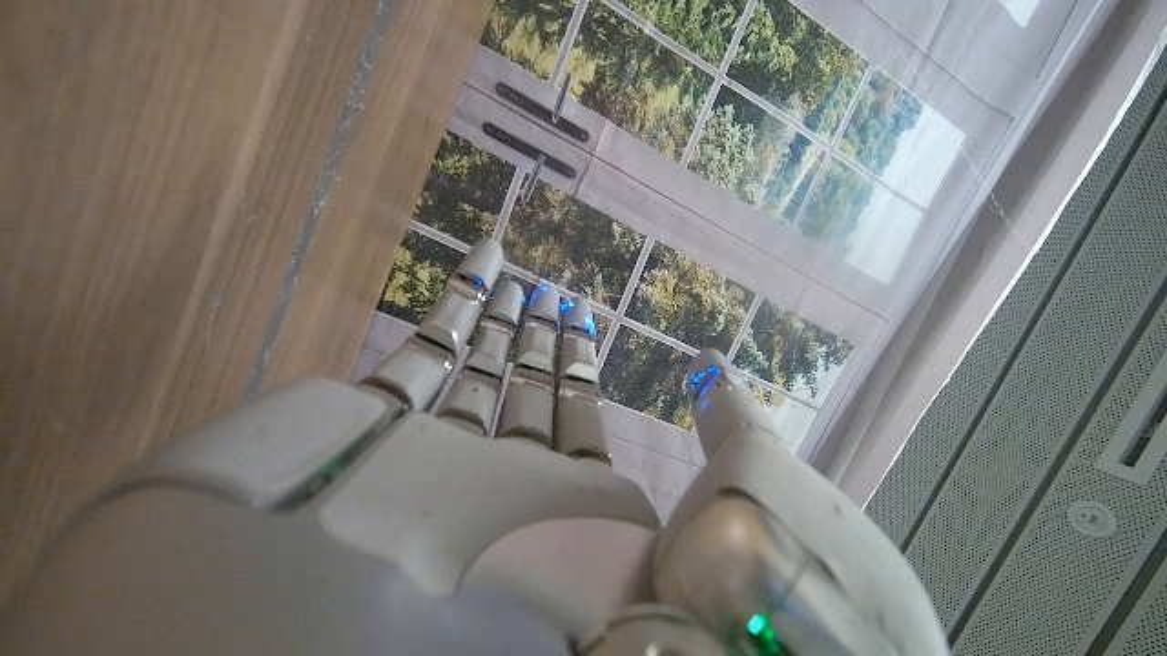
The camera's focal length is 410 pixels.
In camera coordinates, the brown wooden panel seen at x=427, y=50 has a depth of 337 mm.
